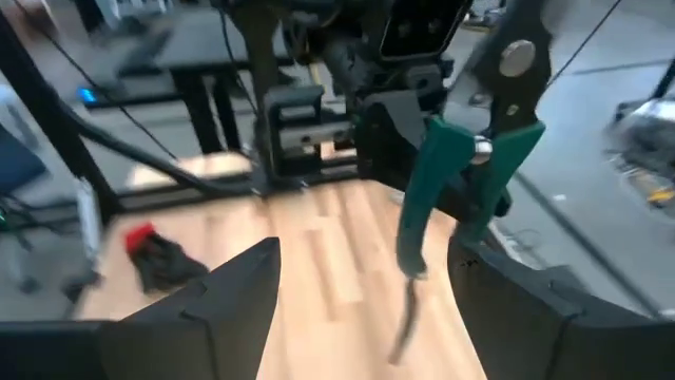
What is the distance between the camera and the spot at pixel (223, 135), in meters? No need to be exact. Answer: 1.2
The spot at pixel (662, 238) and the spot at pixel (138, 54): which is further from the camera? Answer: spot at pixel (662, 238)
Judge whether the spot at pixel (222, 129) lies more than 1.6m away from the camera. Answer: No
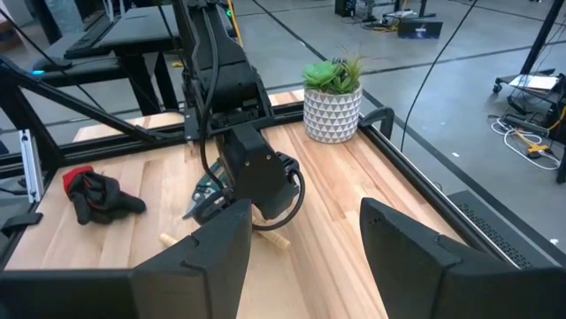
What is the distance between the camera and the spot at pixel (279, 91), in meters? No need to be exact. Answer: 2.9
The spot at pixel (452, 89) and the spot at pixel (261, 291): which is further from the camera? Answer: spot at pixel (452, 89)
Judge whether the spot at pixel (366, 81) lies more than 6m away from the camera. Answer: No
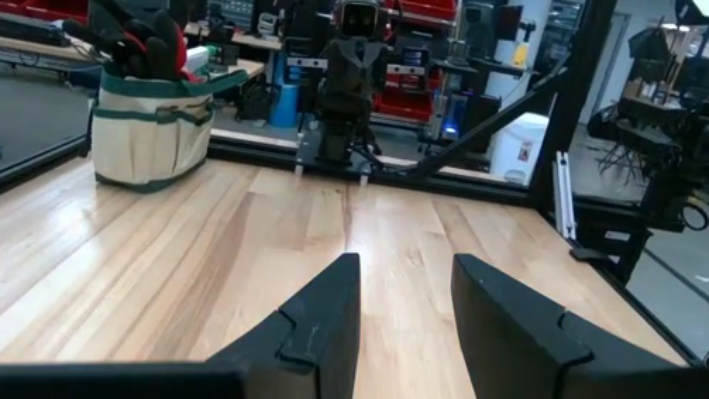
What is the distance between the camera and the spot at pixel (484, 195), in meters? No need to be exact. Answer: 0.8
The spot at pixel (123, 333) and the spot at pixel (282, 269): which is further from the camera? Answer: spot at pixel (282, 269)
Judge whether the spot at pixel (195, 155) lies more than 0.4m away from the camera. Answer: Yes
